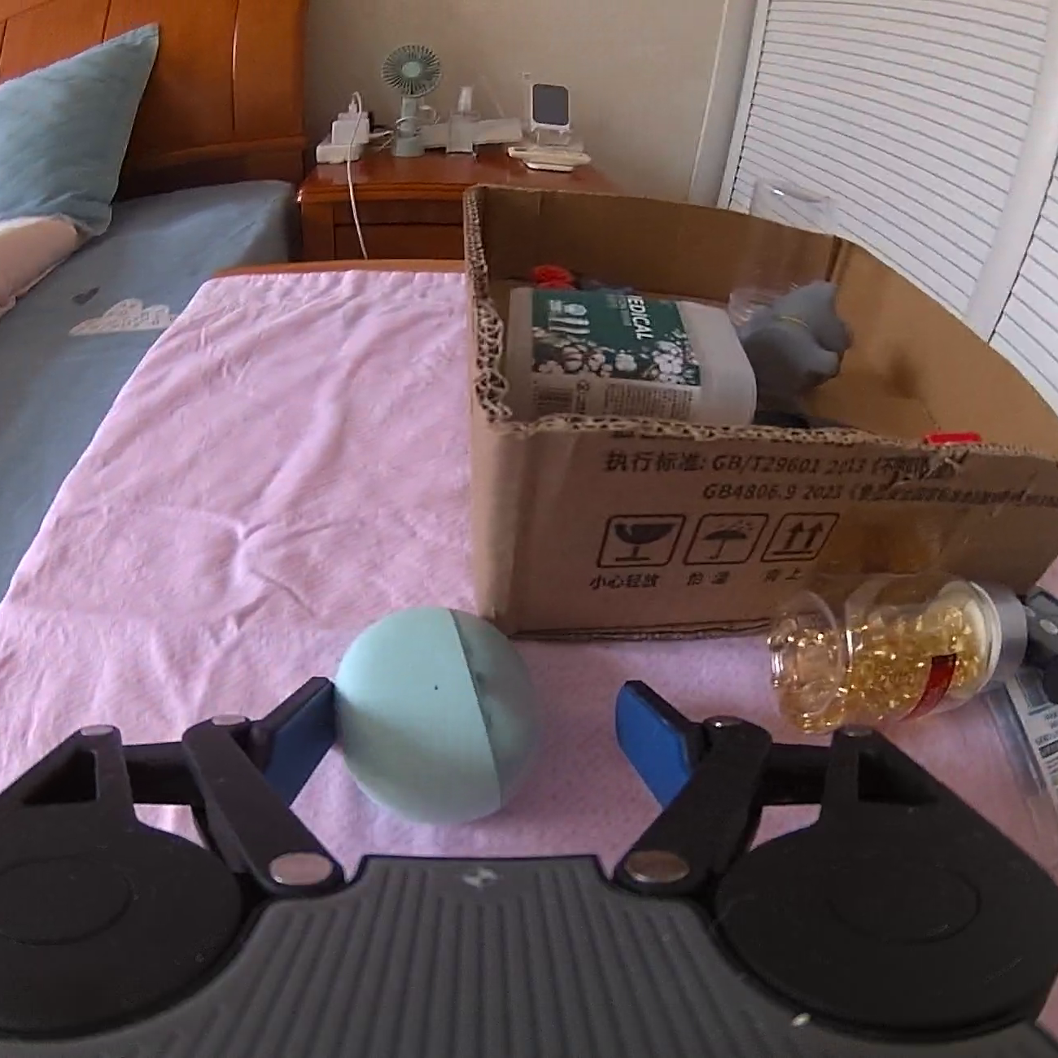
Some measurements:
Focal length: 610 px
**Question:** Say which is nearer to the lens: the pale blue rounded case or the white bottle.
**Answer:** the pale blue rounded case

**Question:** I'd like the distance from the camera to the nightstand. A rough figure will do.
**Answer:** approx. 29 inches

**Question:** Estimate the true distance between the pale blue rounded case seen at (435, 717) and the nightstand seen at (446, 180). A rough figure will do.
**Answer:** approx. 32 inches

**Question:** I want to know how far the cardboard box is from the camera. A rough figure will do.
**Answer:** approx. 6 inches

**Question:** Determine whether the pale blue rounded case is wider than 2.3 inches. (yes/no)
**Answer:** no

